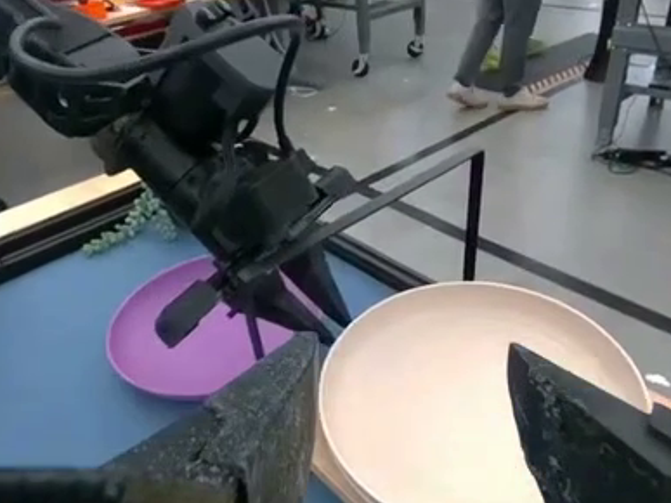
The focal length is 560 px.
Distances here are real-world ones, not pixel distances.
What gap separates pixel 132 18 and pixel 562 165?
2.084 m

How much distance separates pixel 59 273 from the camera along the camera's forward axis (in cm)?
63.4

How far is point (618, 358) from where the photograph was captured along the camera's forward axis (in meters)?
0.347

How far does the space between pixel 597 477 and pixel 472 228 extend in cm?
37.3

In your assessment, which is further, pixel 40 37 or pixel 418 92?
pixel 418 92

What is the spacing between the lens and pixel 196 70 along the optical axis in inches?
13.68

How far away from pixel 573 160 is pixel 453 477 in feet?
8.154

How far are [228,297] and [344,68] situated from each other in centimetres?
373.2

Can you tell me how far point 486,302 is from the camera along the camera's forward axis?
416mm

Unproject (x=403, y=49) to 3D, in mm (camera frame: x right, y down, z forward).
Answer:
(497, -1475, 4108)

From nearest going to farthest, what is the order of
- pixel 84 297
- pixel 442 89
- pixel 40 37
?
pixel 40 37 → pixel 84 297 → pixel 442 89

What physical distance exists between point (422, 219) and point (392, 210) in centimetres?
14.2

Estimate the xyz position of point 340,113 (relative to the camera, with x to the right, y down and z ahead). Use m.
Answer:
(0.032, -0.783, 3.211)

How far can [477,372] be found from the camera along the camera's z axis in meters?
0.399

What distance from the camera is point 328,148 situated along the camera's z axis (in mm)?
2839

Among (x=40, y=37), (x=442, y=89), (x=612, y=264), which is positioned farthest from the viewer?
(x=442, y=89)

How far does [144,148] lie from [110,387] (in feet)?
0.717

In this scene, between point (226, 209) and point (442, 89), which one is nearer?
point (226, 209)

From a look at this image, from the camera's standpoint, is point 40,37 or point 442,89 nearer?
point 40,37

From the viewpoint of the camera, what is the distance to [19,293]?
0.609 m

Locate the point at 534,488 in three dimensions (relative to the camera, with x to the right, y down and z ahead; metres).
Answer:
(0.117, 0.138, 0.323)

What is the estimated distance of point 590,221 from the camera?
7.005 ft

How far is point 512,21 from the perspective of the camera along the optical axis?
277.2 cm
